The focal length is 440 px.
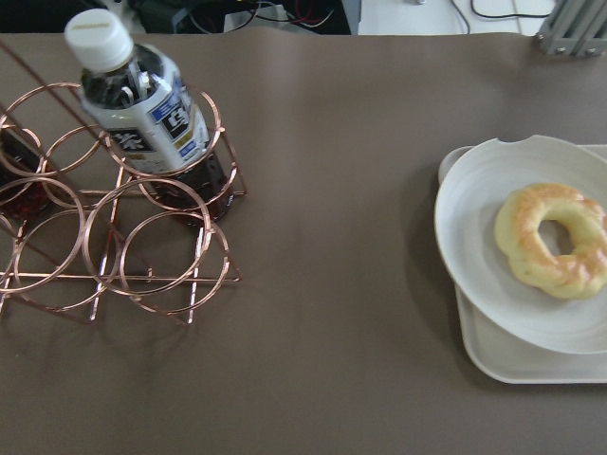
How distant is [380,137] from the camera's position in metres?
0.475

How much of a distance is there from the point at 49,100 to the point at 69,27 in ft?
0.991

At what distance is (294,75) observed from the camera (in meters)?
0.515

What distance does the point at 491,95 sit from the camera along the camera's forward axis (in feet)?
1.636

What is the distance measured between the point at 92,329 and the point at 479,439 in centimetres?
34.5

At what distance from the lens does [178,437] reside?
361mm

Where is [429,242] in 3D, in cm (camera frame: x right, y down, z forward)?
(11.9, 1.2, 42.1)

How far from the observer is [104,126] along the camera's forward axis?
0.290 metres

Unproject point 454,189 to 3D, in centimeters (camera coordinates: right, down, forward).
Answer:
(14.4, -3.9, 42.2)

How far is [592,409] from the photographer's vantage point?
0.365m

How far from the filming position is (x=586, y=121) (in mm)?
484

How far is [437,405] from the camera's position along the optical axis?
0.366 metres

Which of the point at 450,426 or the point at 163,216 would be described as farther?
the point at 163,216

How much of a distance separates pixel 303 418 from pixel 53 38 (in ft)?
1.750

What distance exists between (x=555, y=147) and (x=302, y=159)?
10.03 inches

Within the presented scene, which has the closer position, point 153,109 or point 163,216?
point 153,109

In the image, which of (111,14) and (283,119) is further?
(283,119)
